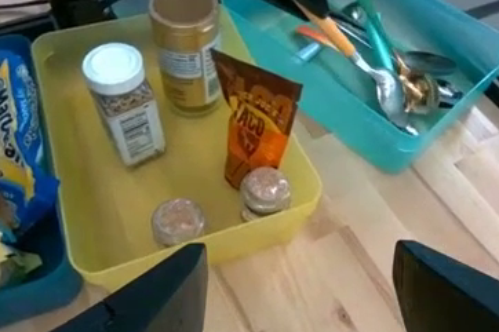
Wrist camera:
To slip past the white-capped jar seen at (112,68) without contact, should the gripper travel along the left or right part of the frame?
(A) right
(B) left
(A) right

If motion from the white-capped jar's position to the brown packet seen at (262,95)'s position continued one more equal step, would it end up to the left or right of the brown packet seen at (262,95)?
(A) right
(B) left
(A) right

